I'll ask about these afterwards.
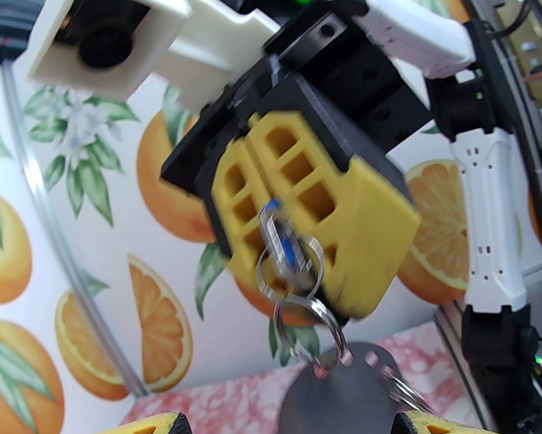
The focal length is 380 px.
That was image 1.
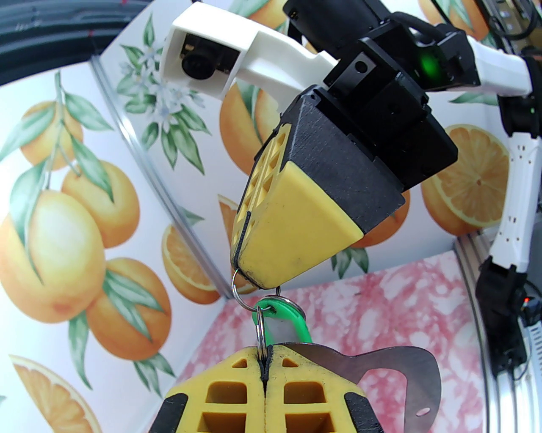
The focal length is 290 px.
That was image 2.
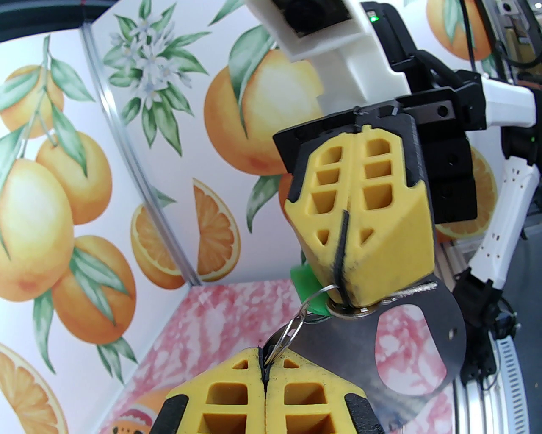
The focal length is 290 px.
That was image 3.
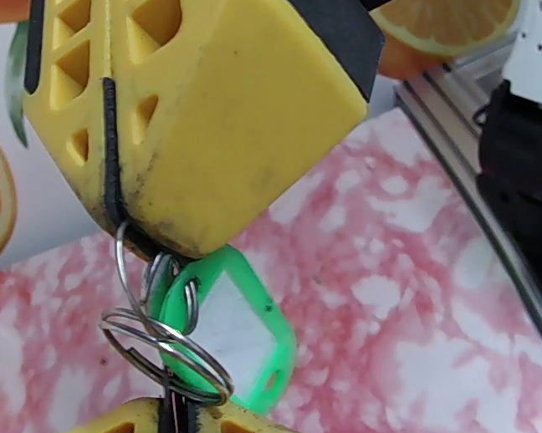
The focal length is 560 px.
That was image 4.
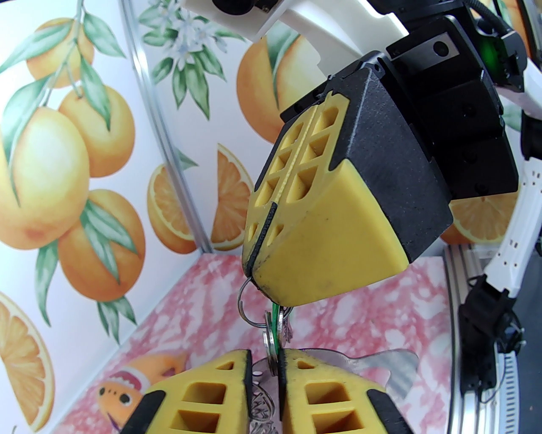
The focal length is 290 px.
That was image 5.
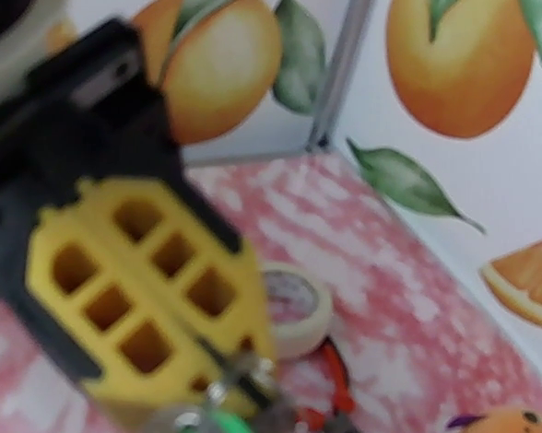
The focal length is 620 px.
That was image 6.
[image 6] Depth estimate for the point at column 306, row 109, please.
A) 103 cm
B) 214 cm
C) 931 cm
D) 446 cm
A) 103 cm
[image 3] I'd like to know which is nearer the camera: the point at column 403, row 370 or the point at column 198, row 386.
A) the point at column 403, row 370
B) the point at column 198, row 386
B) the point at column 198, row 386
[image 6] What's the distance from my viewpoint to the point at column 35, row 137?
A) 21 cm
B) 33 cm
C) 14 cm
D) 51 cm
C) 14 cm
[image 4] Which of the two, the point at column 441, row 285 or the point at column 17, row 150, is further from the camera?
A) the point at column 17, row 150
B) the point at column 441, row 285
A) the point at column 17, row 150
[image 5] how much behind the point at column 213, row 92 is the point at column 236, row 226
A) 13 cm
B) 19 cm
B) 19 cm
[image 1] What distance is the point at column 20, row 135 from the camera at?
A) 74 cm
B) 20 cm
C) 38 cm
A) 74 cm
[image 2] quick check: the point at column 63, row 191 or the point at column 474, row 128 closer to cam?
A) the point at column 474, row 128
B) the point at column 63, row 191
A) the point at column 474, row 128
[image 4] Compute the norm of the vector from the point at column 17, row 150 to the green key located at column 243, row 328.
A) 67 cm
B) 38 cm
A) 67 cm
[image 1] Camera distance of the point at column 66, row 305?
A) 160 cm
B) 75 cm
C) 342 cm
B) 75 cm
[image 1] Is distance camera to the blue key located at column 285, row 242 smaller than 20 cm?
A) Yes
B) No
A) Yes
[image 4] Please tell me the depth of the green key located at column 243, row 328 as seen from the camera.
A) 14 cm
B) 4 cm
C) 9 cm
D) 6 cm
C) 9 cm
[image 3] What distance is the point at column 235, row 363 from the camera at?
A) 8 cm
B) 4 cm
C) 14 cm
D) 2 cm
A) 8 cm
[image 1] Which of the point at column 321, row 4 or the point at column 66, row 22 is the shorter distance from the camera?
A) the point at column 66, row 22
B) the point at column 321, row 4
A) the point at column 66, row 22
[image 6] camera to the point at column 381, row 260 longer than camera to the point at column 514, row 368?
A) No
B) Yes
B) Yes
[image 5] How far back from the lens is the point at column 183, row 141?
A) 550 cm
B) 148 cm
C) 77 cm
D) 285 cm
C) 77 cm
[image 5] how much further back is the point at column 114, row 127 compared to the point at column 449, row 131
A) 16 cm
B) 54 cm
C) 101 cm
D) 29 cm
B) 54 cm
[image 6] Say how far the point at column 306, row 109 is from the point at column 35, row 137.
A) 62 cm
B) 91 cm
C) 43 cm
B) 91 cm
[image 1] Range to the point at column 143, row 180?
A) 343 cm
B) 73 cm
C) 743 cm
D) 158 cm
B) 73 cm
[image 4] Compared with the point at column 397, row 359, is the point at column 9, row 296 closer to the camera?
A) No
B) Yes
A) No
